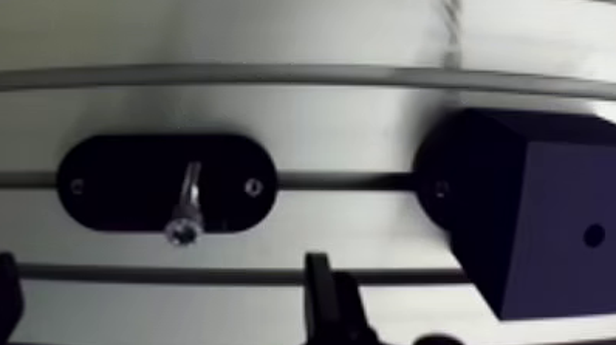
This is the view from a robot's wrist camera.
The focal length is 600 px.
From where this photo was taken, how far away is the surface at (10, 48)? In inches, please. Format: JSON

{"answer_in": 9.9}

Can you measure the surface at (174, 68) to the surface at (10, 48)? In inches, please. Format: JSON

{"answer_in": 3.2}

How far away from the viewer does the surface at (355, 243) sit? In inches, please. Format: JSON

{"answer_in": 11.4}

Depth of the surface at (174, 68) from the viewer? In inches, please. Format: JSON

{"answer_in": 10.5}

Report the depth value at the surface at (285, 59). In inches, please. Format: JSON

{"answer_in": 10.3}

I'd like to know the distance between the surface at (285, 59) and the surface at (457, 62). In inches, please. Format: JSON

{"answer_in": 3.1}

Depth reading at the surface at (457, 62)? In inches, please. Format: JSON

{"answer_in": 10.5}

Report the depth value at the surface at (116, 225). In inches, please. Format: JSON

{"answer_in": 10.4}

